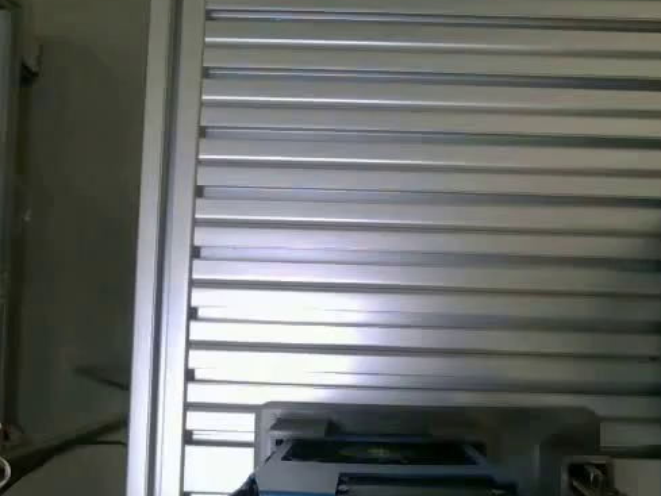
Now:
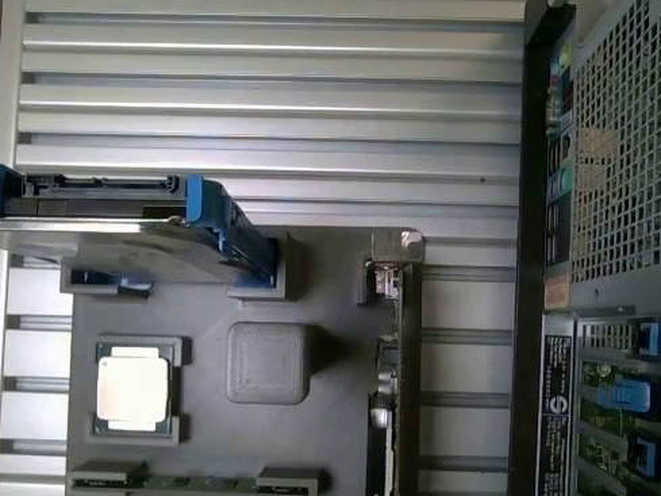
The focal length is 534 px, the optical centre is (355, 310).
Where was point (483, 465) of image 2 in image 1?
out of view
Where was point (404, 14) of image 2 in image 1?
[576, 191]
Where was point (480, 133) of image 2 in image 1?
[652, 312]
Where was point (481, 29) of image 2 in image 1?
[652, 207]
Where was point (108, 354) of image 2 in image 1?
out of view
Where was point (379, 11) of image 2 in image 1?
[551, 188]
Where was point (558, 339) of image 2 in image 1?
out of view
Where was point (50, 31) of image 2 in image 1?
[221, 204]
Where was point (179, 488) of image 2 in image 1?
out of view
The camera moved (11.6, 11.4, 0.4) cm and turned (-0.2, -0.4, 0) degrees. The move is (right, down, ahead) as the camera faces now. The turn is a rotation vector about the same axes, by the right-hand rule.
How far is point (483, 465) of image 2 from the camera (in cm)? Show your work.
Match in image 1: out of view, so can't triangulate
Depth by eye ≈ 33.0 cm
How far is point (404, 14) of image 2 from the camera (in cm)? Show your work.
Match in image 1: (576, 191)
Lens distortion: small
Corrected for the turn = (576, 191) rotated by (0.2, 0.4, 0) degrees = (581, 189)
Parallax in x = 581 - 404 = 177 px
Pixels from centre = 581 - 355 = 226 px
Depth = (focal length · move right - pixels from centre · move ahead) / parallax = (534 · 11.6 - 226 · 0.4) / 177 = (6194.4 - 90.4) / 177 = 6104 / 177 = 34.5 cm
